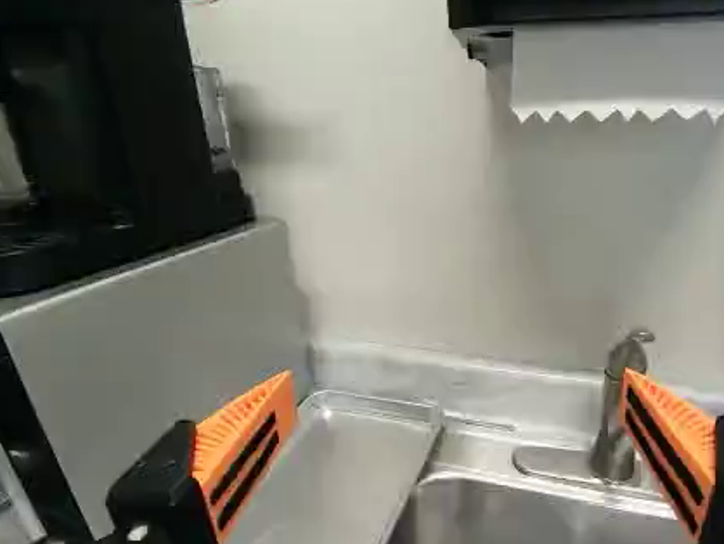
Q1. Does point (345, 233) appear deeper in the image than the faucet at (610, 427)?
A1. Yes.

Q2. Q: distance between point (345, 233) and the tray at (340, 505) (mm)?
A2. 385 millimeters.

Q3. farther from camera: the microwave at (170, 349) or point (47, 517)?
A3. The microwave at (170, 349).

